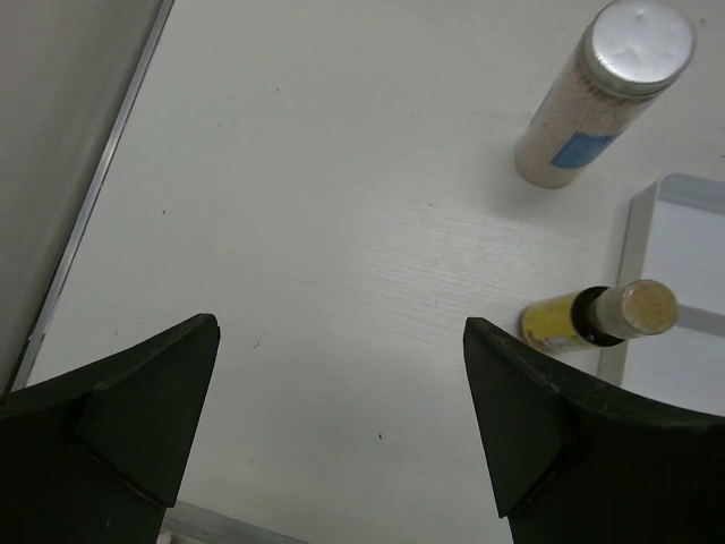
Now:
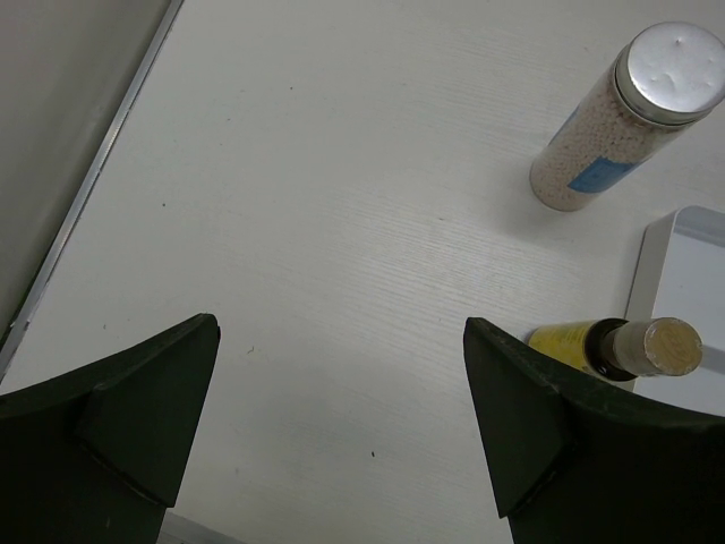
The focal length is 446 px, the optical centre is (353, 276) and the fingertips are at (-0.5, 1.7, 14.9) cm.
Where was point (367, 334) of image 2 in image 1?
[367, 322]
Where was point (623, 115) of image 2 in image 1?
[593, 90]
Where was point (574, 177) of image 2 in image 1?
[555, 154]
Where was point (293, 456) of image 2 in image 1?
[304, 445]
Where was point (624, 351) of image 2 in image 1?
[606, 316]
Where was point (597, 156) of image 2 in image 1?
[574, 132]
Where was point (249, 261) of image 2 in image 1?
[248, 260]
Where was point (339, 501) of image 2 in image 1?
[351, 486]
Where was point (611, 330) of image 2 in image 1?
[595, 298]
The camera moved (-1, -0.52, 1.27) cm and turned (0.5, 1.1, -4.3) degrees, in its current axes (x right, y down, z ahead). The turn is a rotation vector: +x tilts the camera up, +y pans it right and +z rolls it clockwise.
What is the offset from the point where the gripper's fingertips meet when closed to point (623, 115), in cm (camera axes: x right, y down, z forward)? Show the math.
In image 1: (593, 90)
Lens distortion: small
With the camera's turn undone = (593, 90) rotated by (-0.5, -1.1, 4.3) degrees = (594, 114)
Shift in x = 594 - 623 = -29 px
Pixels from centre = 594 - 353 = 241 px
Depth = (focal length · move right - pixels from centre · move ahead) / shift = (446 · (-1) - 241 · 1.27) / (-29) = (-446 - 306.07) / (-29) = -752.07 / (-29) = 25.9 cm
Right of the camera ≈ 15.9 cm
Down from the camera ≈ -9.5 cm
Offset = (right, down, depth) - fingertips = (15.9, -9.5, 25.9) - (-0.5, 1.7, 14.9) = (16.4, -11.2, 11.0) cm
Between the fingers? no
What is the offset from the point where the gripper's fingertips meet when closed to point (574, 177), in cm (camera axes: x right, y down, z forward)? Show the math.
In image 1: (555, 154)
Lens distortion: small
With the camera's turn undone = (555, 154) rotated by (-0.5, -1.1, 4.3) degrees = (553, 174)
Shift in x = 553 - 574 = -21 px
Pixels from centre = 553 - 353 = 200 px
Depth = (focal length · move right - pixels from centre · move ahead) / shift = (446 · (-1) - 200 · 1.27) / (-21) = (-446 - 254) / (-21) = -700 / (-21) = 33.3 cm
Right of the camera ≈ 16.7 cm
Down from the camera ≈ -7.5 cm
Offset = (right, down, depth) - fingertips = (16.7, -7.5, 33.3) - (-0.5, 1.7, 14.9) = (17.2, -9.2, 18.4) cm
Between the fingers? no
